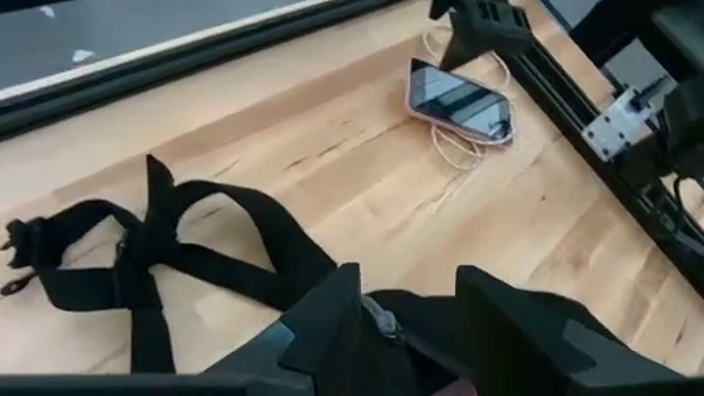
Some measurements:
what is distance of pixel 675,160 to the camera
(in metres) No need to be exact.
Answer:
0.51 m
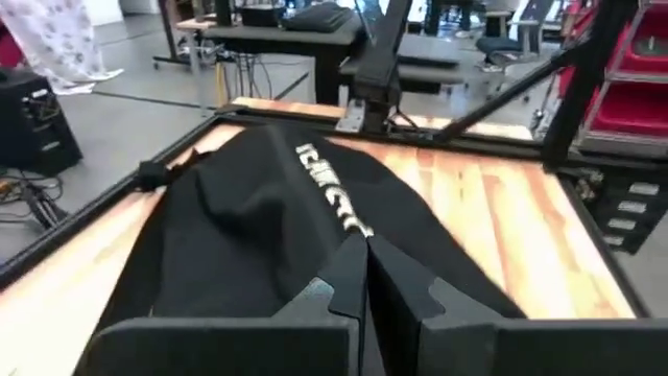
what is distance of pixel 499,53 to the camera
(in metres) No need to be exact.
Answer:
3.76 m
